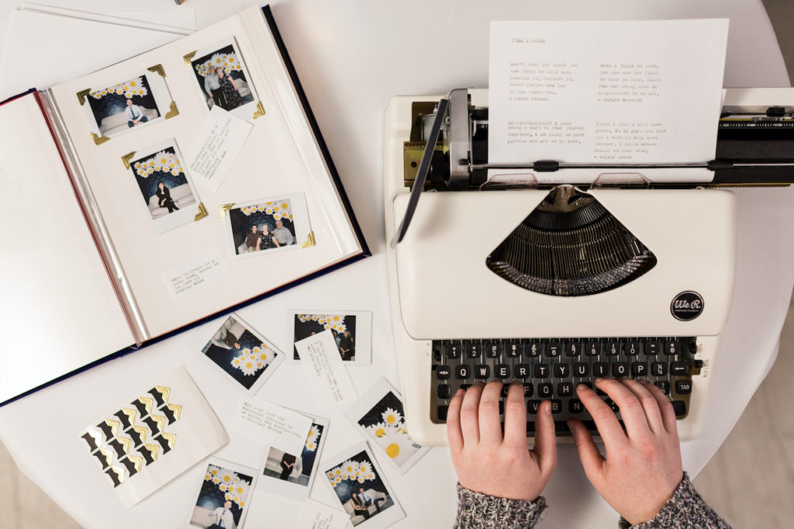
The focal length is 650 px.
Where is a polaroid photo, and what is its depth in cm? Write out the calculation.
Position in the image: (386, 425)
Edge pixels: (367, 390), (409, 467)
Size in the image = √((409 - 367)² + (467 - 390)²) = 88 px
Actual size ≈ 9.1 cm
Depth = focal length · actual size / size in the image = 650 · 9.1 / 88 = 67.2 cm
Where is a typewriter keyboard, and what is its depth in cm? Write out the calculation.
Position in the image: (561, 370)
Edge pixels: (433, 372), (699, 368)
Size in the image = √((699 - 433)² + (372 - 368)²) = 266 px
Actual size ≈ 24.3 cm
Depth = focal length · actual size / size in the image = 650 · 24.3 / 266 = 59.4 cm
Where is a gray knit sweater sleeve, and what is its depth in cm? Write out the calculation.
Position in the image: (682, 513)
Edge pixels: (619, 522), (712, 509)
Size in the image = √((712 - 619)² + (522 - 509)²) = 94 px
Actual size ≈ 8.3 cm
Depth = focal length · actual size / size in the image = 650 · 8.3 / 94 = 57.4 cm
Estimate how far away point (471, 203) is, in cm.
53.7
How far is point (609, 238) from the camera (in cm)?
57.6
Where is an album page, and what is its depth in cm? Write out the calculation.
Position in the image: (192, 174)
Edge pixels: (154, 51), (259, 294)
Size in the image = √((259 - 154)² + (294 - 51)²) = 265 px
Actual size ≈ 26.4 cm
Depth = focal length · actual size / size in the image = 650 · 26.4 / 265 = 64.8 cm
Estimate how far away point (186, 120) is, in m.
0.650
